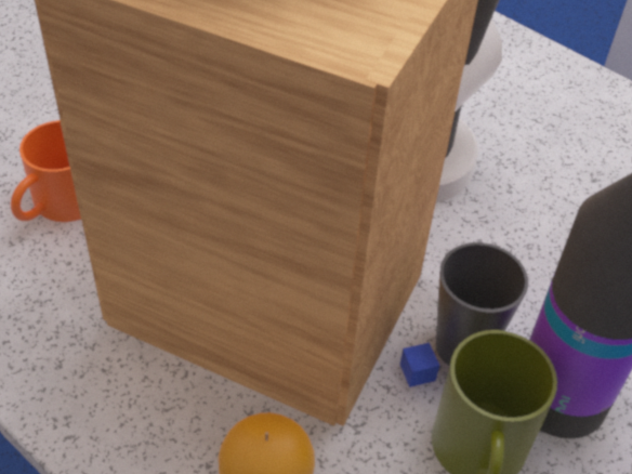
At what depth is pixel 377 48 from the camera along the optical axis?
1.819 feet

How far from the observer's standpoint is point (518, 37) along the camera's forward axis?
1.217 meters

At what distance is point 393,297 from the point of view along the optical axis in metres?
0.825

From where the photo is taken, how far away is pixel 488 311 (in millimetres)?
780

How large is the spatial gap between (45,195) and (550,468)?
0.556 metres

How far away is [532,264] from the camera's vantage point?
3.147ft

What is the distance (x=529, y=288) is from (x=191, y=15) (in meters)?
0.511

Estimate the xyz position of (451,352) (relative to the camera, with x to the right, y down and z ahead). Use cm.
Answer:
(12.5, 10.6, 85.1)

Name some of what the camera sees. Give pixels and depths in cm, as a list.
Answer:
- cup (479,287): 86.3 cm
- cube (419,365): 84.0 cm
- bottle (614,287): 66.8 cm
- mug (499,390): 82.2 cm

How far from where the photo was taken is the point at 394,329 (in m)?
0.897

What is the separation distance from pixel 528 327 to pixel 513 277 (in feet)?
0.328

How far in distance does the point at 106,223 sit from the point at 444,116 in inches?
11.43

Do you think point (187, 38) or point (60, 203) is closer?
point (187, 38)

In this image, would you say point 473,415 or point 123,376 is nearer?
point 473,415

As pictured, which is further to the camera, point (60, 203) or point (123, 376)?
point (60, 203)

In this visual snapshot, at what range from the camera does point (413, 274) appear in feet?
2.932

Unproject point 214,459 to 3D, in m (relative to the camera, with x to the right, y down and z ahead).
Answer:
(-0.087, 0.192, 0.799)

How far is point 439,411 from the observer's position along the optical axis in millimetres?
781
